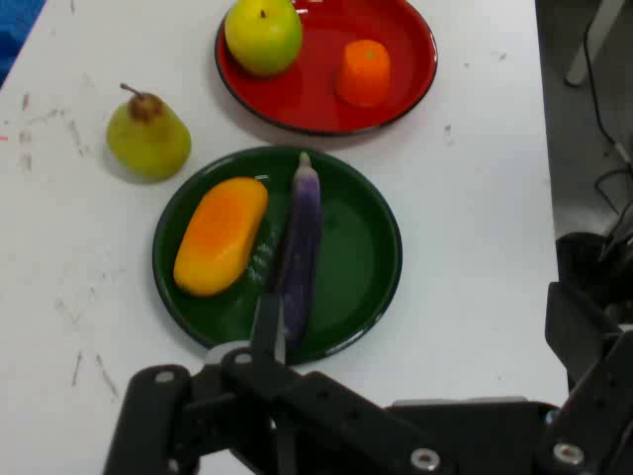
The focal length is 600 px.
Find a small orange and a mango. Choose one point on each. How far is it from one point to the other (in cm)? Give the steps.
Small orange: pixel (363, 79), depth ≈ 61.6 cm
Mango: pixel (212, 259), depth ≈ 50.1 cm
Difference across the image ≈ 22.6 cm
Depth difference = 61.6 − 50.1 = 11.5 cm
Total distance = √(difference across the image² + depth difference²) = √(22.6² + 11.5²) = 25.4 cm
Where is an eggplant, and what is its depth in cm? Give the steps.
Pixel: (300, 246)
Opposite edges: (279, 248), (317, 254)
Apparent size = √((317 − 279)² + (254 − 248)²) = 38 px
Actual size ≈ 3.4 cm
Depth = focal length × actual size / apparent size = 600 × 3.4 / 38 = 53.7 cm
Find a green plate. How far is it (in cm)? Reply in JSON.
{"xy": [359, 264], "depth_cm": 55.5}
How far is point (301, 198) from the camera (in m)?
0.55
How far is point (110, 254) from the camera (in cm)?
55.2
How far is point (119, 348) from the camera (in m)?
0.51
